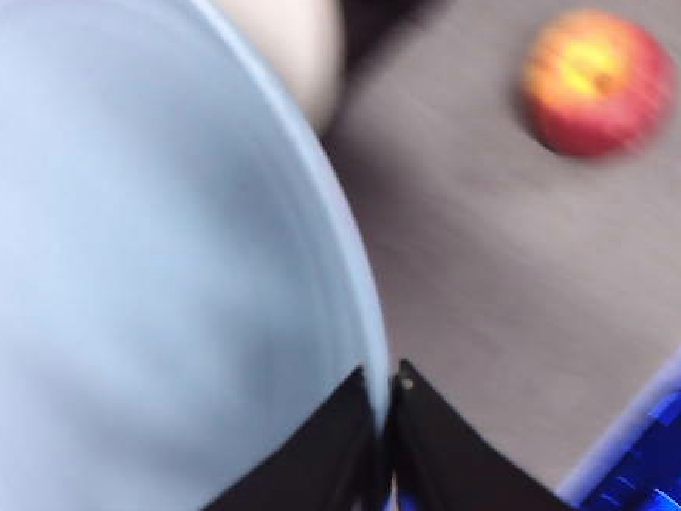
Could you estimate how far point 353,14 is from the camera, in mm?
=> 443
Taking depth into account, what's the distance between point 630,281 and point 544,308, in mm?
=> 48
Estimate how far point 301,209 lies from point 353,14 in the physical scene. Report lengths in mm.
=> 337
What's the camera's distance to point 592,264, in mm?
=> 376
